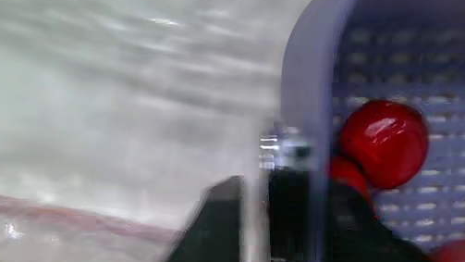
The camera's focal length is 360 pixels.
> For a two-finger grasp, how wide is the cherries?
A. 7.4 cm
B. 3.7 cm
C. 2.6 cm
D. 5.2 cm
C
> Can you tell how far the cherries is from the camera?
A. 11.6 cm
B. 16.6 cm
A
